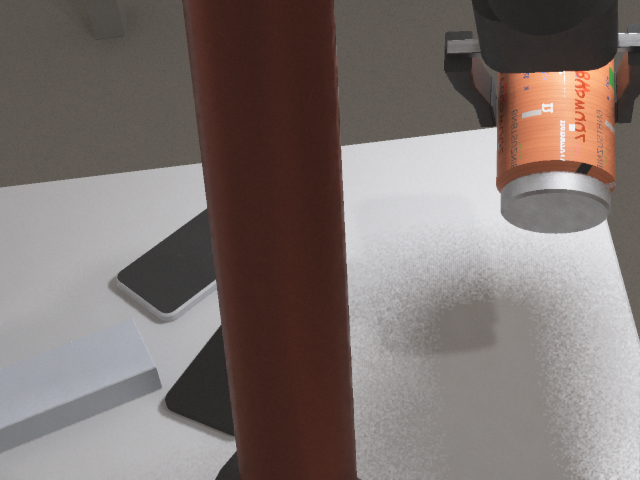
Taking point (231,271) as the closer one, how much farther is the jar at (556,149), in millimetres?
208 mm

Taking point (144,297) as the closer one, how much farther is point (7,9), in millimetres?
1663 mm

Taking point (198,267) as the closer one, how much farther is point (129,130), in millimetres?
1349 mm

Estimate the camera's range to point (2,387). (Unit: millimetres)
1093 mm

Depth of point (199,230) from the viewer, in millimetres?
1211 mm

